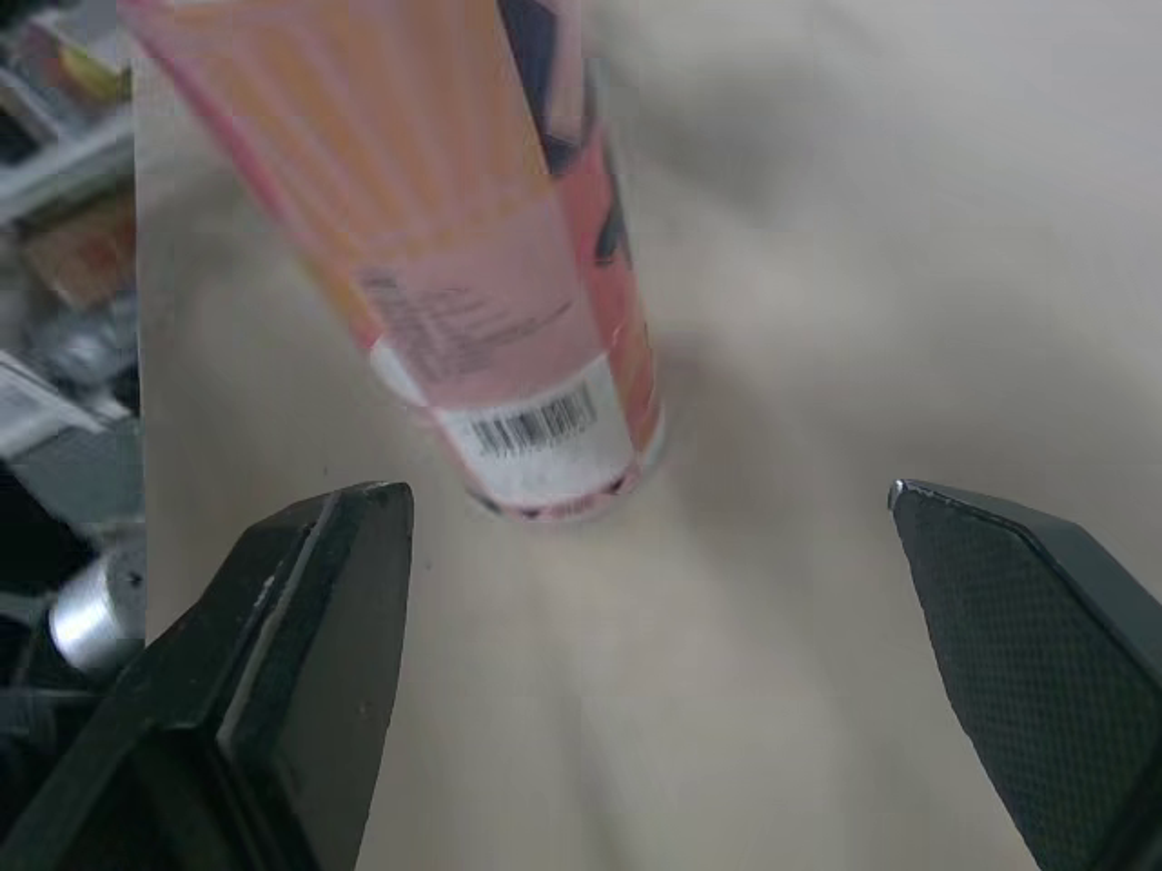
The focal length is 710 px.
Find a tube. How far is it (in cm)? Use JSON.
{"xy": [483, 234], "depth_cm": 10.9}
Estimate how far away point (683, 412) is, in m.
0.183
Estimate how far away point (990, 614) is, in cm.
7.8
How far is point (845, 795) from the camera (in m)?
0.122
